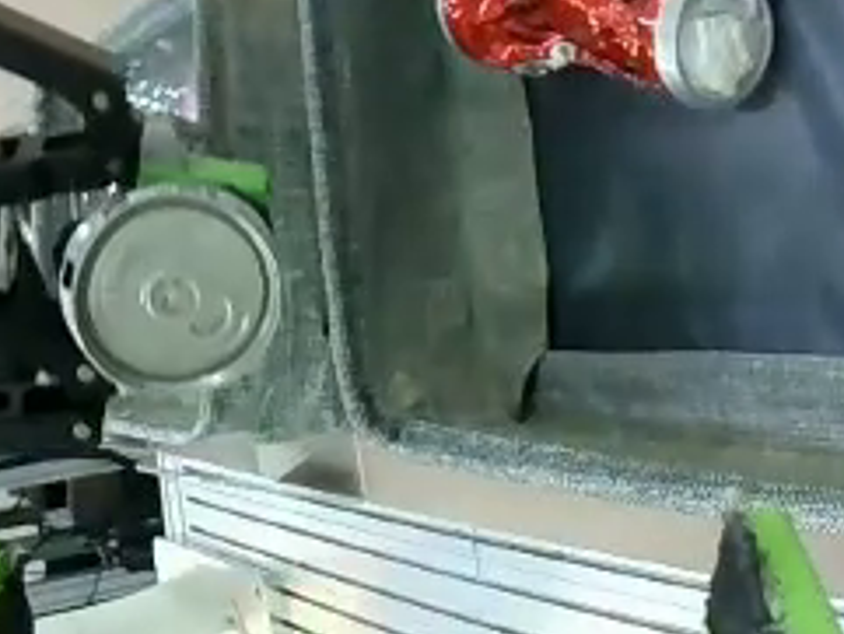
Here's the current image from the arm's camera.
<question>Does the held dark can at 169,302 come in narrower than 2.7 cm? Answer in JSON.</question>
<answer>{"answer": false}</answer>
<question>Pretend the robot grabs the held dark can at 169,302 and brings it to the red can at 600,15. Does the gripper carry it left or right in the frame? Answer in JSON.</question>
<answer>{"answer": "right"}</answer>
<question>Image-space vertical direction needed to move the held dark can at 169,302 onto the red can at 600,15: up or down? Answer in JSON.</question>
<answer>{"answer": "up"}</answer>
